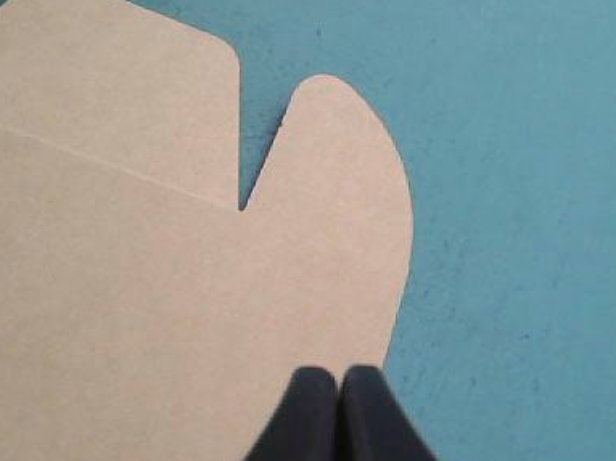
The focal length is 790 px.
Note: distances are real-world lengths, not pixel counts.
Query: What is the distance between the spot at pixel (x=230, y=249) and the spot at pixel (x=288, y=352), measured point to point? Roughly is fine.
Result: My estimate is 6 centimetres.
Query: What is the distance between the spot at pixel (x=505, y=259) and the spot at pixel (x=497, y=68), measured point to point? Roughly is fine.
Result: My estimate is 13 centimetres.
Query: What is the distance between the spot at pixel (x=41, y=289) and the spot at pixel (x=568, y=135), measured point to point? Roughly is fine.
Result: My estimate is 33 centimetres.
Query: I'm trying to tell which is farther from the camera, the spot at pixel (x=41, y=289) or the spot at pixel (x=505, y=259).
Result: Probably the spot at pixel (x=505, y=259).
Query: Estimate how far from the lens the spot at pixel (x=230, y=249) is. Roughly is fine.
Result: Roughly 43 centimetres.
